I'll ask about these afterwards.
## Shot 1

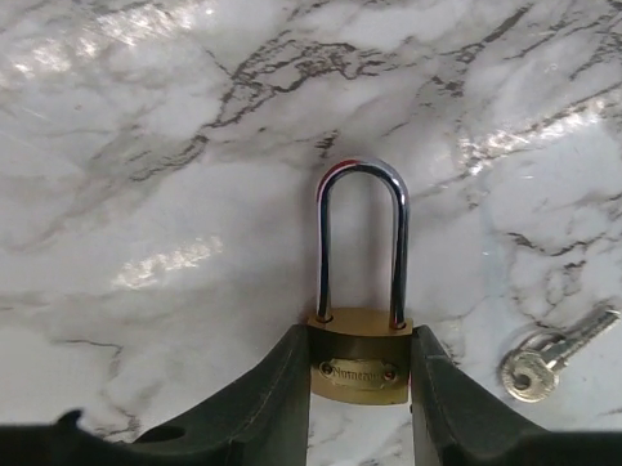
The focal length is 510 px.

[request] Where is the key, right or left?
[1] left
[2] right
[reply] 2
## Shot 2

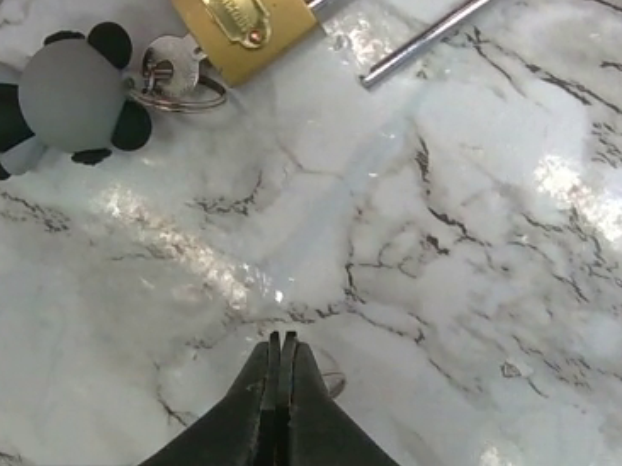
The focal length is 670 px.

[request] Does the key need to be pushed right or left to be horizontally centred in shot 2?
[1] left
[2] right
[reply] 2
